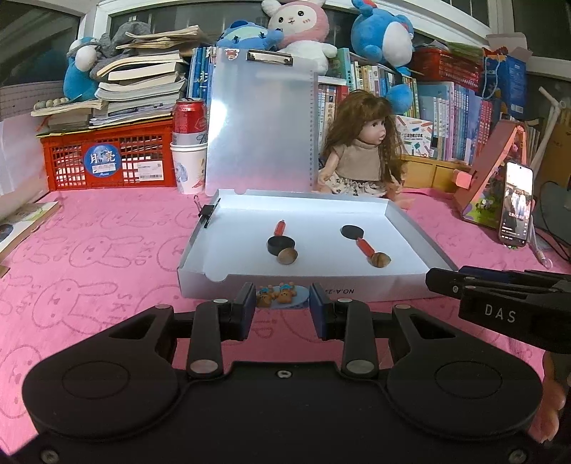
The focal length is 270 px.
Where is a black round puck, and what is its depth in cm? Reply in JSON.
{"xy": [352, 232], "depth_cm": 38.9}
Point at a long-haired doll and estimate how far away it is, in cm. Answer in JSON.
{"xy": [363, 163], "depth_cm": 53.3}
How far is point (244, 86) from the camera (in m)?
0.50
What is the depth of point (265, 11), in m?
0.58
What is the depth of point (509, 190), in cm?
39.6
